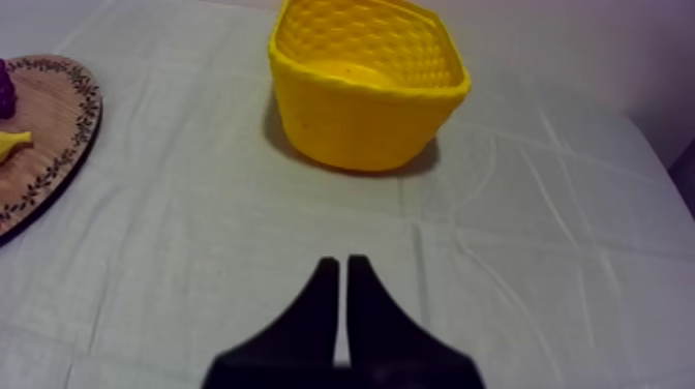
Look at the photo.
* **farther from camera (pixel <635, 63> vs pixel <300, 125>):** pixel <635, 63>
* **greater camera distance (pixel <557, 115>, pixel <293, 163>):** pixel <557, 115>
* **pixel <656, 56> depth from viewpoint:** 57.7cm
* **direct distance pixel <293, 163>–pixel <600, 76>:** 60.3cm
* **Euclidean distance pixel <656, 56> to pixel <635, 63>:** 5.2cm
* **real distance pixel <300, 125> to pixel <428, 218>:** 14.0cm
